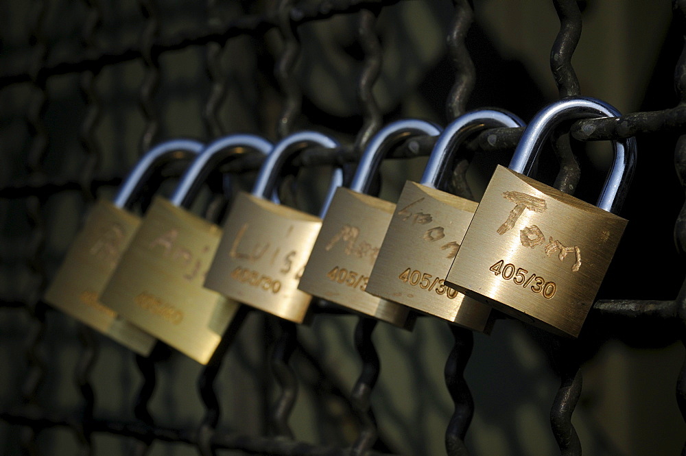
What is the maximum extent of the brass padlock at (544, 232)?
(A) 0.074 metres (B) 0.170 metres (C) 0.048 metres (D) 0.112 metres
=> C
Report the point-to-point distance between the blue-tinted steel shackle at (580, 112) and the row of padlocks at (346, 241).
(A) 0.063 metres (B) 0.178 metres (C) 0.126 metres (D) 0.089 metres
=> A
I'd like to know the width of the blue-tinted steel shackle at (580, 112).
(A) 0.148 metres (B) 0.083 metres (C) 0.026 metres (D) 0.046 metres
=> C
Which is farther away in this picture, the row of padlocks or the brass padlock at (544, 232)?
(A) the row of padlocks (B) the brass padlock
=> A
The brass padlock at (544, 232): how wide?
(A) 0.030 metres (B) 0.014 metres (C) 0.007 metres (D) 0.003 metres
=> A
